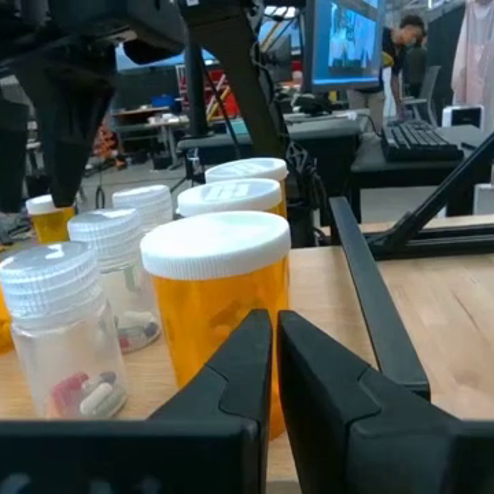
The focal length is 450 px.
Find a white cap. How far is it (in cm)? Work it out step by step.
Pixel: (221, 244)
Endpoints: (143, 256), (289, 235)
Apparent size = sqrt((289 - 143)**2 + (256 - 235)**2) = 148 px
Actual size ~ 4.2 cm
Distance = focal length * actual size / apparent size = 450 * 4.2 / 148 = 12.8 cm
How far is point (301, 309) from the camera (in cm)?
22.0
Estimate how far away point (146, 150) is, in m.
5.170
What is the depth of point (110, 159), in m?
5.075
